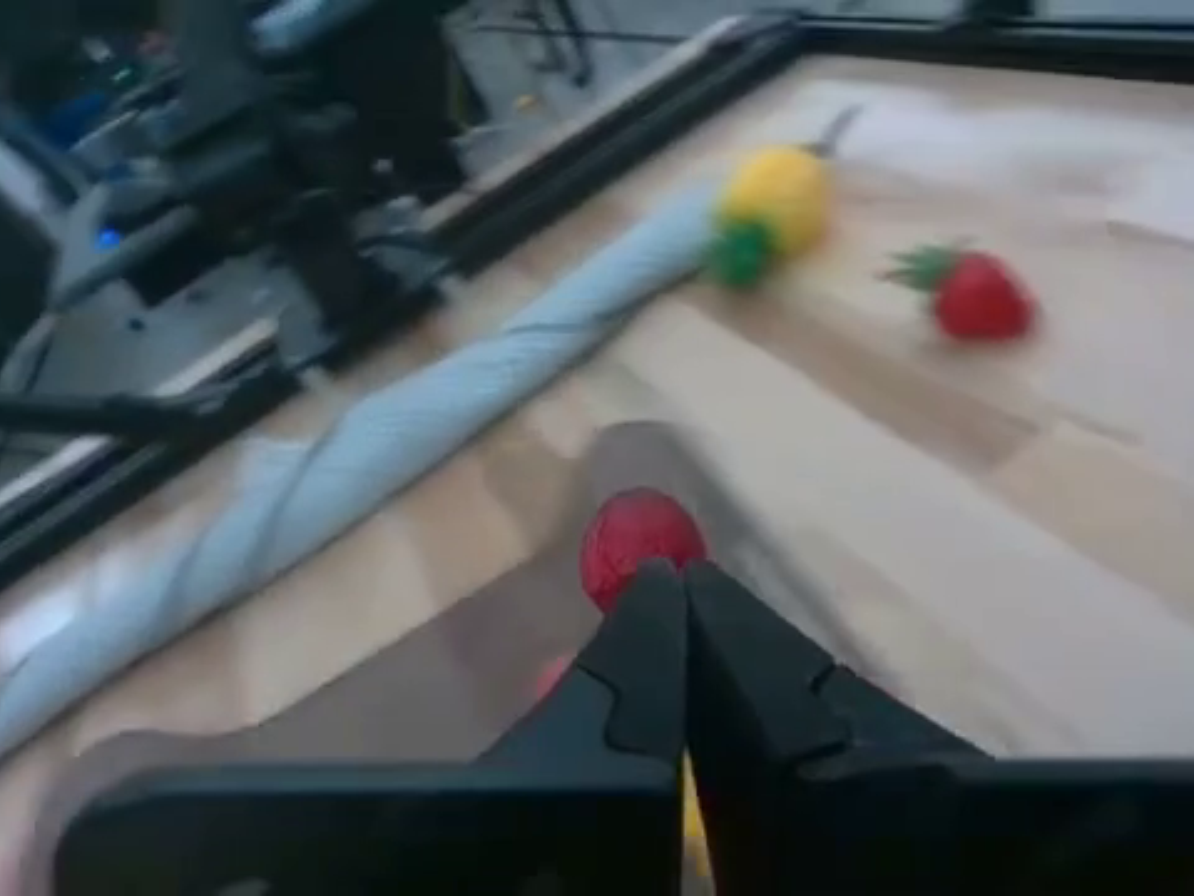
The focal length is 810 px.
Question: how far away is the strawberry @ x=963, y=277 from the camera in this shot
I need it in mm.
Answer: 288 mm

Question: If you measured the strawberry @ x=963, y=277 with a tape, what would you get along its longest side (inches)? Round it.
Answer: 2 in

